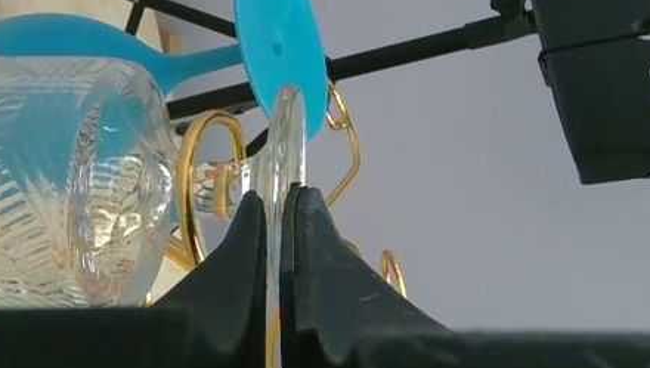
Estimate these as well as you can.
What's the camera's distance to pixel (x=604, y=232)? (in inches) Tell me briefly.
Approximately 29.9 inches.

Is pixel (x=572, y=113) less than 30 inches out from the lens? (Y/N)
Y

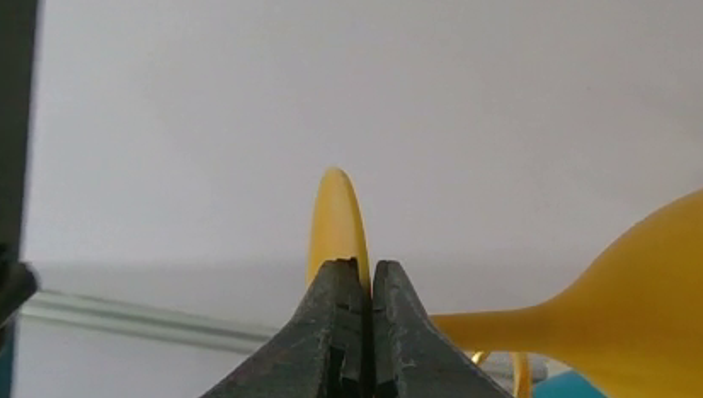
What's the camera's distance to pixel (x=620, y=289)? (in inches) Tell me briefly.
Approximately 6.6 inches.

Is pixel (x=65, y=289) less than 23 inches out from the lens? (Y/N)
N

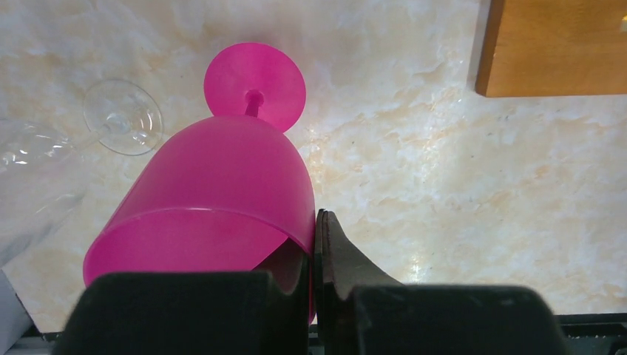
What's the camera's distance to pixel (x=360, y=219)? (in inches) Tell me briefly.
Approximately 13.3 inches.

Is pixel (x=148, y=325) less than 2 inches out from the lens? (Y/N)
Y

